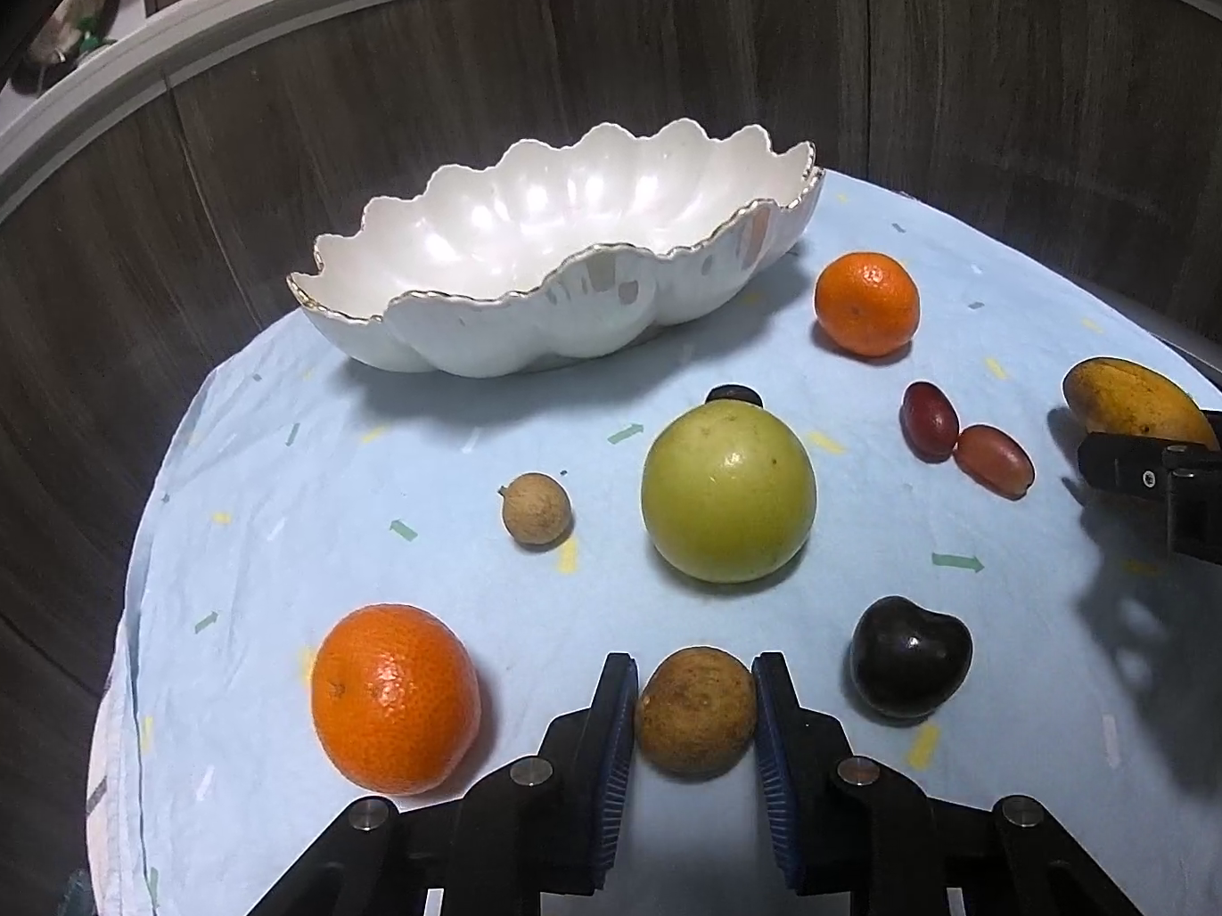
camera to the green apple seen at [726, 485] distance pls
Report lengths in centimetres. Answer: 12.7cm
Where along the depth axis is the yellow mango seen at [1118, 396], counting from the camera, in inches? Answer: 5.5in
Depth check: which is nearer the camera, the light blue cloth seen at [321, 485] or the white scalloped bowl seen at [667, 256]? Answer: the white scalloped bowl
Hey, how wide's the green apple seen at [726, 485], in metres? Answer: 0.044m
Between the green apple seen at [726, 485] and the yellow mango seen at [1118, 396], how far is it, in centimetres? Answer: 14.0cm
